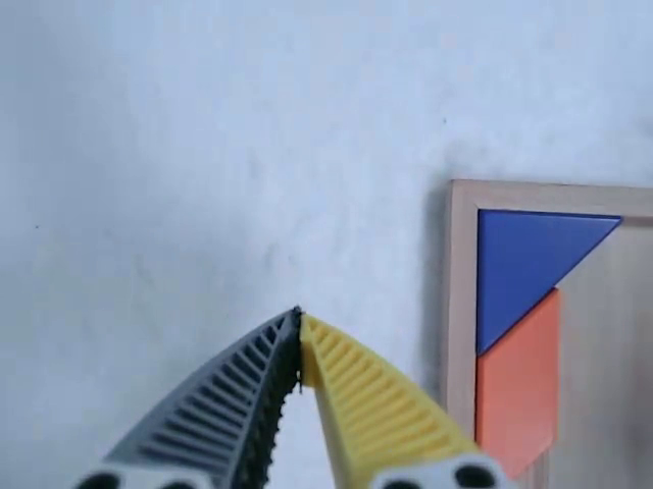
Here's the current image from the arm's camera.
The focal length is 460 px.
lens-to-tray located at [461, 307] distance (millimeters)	151
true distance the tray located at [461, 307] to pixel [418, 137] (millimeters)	60
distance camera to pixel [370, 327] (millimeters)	155
